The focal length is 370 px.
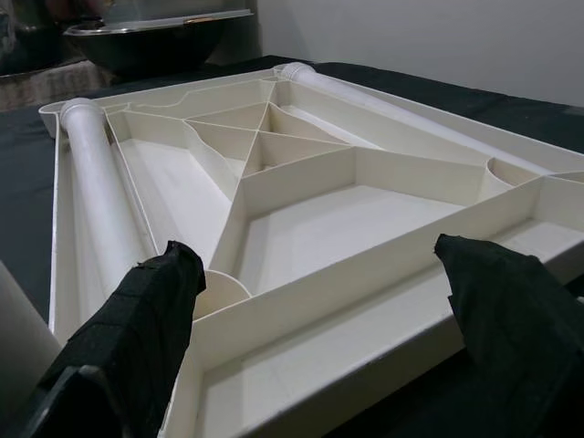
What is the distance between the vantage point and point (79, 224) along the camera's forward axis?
267mm

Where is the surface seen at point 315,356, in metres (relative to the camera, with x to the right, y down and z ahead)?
(0.008, 0.057, 0.154)

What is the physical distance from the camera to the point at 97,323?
0.065 m

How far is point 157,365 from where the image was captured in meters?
0.074

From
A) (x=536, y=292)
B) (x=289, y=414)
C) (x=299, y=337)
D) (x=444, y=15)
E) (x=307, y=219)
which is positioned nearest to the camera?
(x=536, y=292)

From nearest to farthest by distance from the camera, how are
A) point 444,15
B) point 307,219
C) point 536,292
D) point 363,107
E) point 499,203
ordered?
1. point 536,292
2. point 499,203
3. point 307,219
4. point 363,107
5. point 444,15

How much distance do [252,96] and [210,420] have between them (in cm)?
45.5

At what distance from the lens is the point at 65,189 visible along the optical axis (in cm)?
28.8

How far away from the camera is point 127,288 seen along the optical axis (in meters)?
0.074

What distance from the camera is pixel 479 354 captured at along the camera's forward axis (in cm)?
8.3

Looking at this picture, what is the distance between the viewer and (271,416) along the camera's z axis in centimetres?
12.7

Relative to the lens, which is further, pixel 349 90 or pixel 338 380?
pixel 349 90

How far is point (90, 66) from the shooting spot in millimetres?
874

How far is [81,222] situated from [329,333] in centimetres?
20.5

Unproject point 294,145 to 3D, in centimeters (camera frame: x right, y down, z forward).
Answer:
(-0.2, -6.2, 32.1)

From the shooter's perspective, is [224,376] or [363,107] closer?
[224,376]

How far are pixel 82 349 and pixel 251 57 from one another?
0.970 metres

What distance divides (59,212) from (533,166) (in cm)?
32.1

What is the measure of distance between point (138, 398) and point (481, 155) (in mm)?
285

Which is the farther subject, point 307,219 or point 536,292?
point 307,219

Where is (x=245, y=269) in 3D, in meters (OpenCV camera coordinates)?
(-0.031, 0.031, 0.223)

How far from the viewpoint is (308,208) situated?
28.0cm

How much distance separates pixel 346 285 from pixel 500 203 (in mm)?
105
